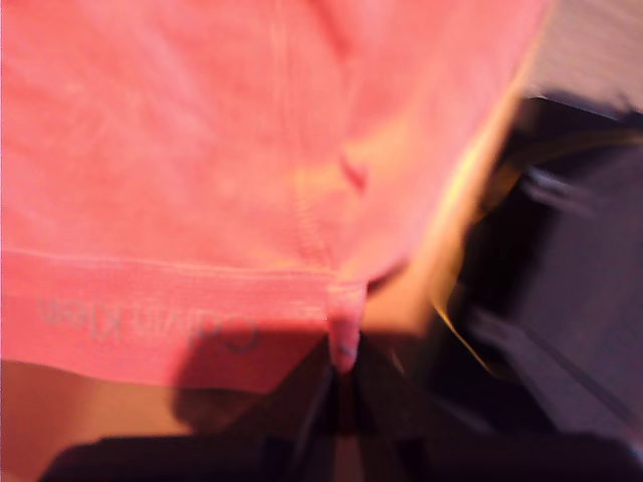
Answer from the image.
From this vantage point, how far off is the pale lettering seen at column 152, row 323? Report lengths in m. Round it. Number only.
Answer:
0.14
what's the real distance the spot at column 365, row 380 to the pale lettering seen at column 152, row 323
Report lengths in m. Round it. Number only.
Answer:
0.07
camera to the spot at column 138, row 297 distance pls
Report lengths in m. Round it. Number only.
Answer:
0.14
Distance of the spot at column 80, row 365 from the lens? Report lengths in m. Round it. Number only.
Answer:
0.14
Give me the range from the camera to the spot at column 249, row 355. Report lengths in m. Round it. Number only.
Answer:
0.14
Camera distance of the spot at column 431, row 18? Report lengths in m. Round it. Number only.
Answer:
0.13
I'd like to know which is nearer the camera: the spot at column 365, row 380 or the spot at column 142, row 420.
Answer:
spot at column 365, row 380
